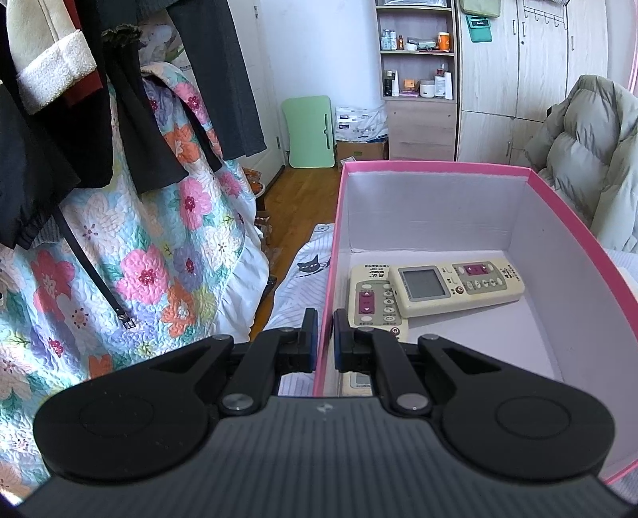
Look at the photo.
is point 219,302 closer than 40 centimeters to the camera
no
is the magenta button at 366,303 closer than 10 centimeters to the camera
no
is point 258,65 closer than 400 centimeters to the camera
yes
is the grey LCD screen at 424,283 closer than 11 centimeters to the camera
no
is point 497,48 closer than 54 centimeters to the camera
no
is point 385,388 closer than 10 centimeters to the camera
yes
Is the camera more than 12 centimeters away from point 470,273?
yes
